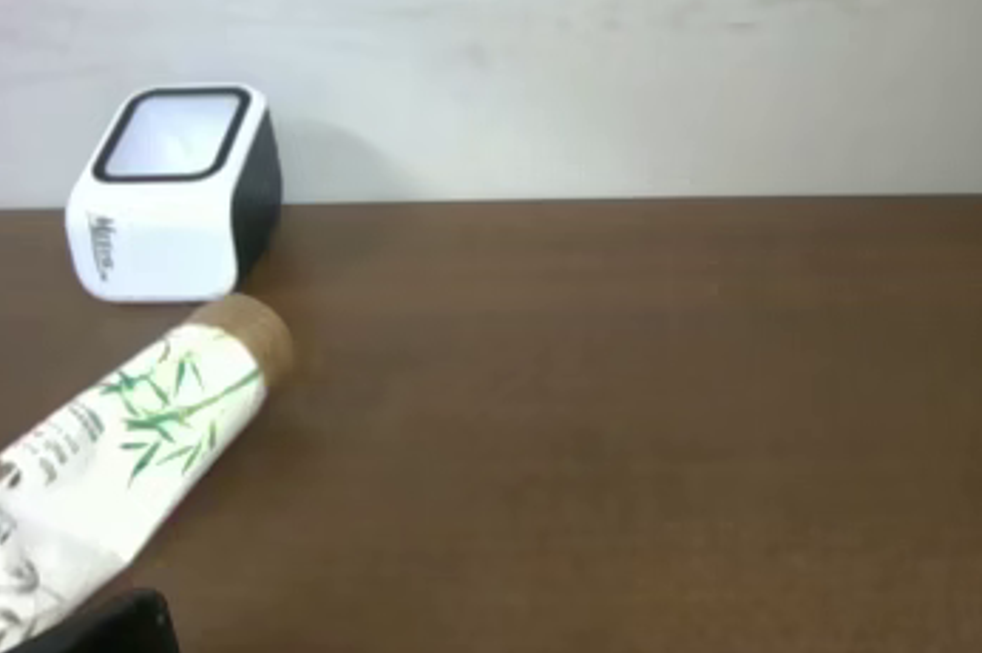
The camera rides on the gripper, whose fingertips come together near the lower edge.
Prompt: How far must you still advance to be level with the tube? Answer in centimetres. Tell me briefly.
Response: Close to 17.1 cm.

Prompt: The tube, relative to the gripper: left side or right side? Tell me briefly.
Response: Confirmed: left.

